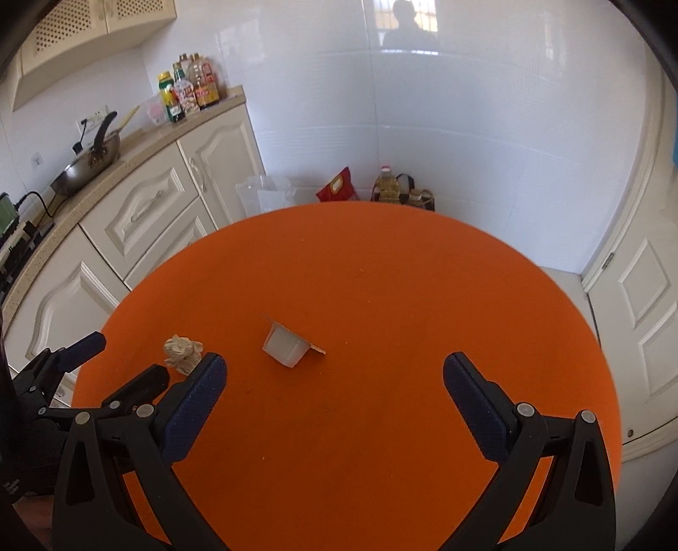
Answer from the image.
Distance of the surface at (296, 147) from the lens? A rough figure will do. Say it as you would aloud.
forty-one inches
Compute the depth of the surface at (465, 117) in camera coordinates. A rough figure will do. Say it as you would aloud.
twenty-nine inches
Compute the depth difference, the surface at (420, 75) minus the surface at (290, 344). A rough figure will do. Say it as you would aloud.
nineteen inches
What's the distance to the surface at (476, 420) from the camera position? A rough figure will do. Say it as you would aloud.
three inches
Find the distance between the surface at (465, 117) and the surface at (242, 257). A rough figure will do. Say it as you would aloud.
thirty-seven inches
